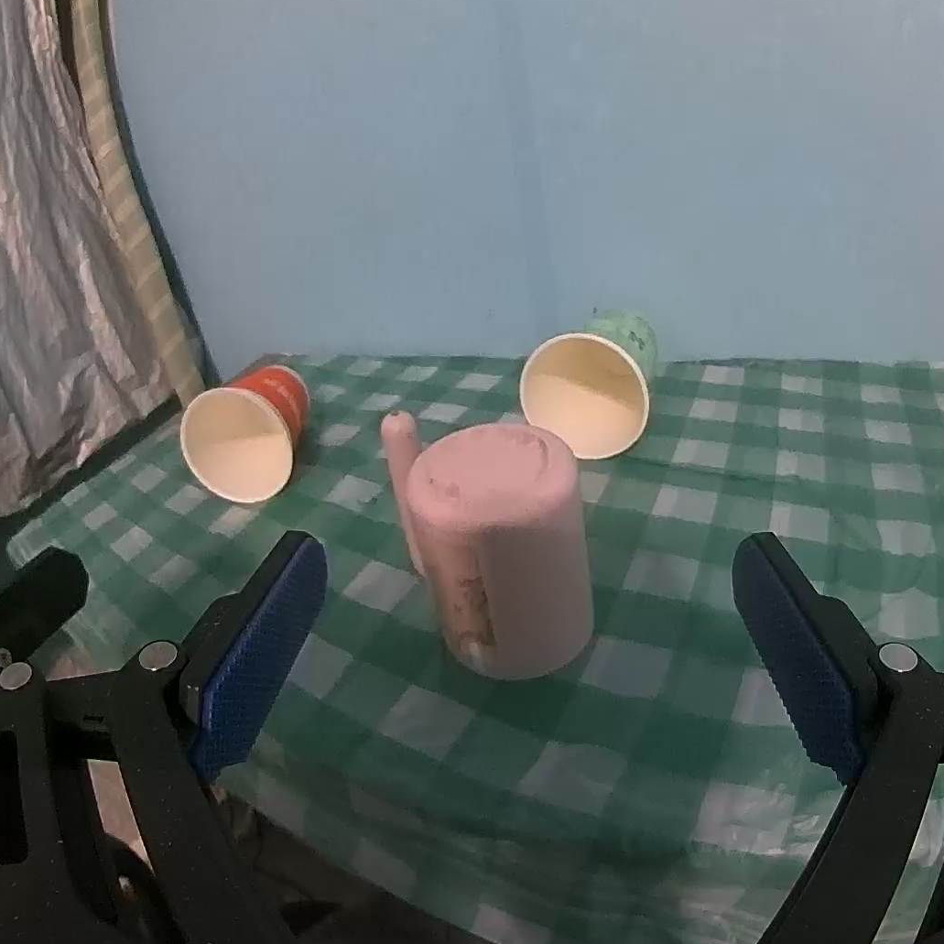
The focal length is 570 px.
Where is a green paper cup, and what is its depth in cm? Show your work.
Pixel: (591, 396)
Edges: (519, 379), (650, 391)
Size in the image = √((650 - 519)² + (391 - 379)²) = 132 px
Actual size ≈ 8.6 cm
Distance from the camera = focal length × actual size / size in the image = 570 × 8.6 / 132 = 37.1 cm
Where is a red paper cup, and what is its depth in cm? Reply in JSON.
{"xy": [245, 442], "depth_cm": 38.7}
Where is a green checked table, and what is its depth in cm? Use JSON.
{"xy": [830, 493], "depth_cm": 30.9}
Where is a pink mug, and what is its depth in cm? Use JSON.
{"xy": [504, 547], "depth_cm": 19.4}
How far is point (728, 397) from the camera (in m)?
0.427
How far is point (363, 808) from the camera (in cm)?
17.1
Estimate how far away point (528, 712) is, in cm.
21.0
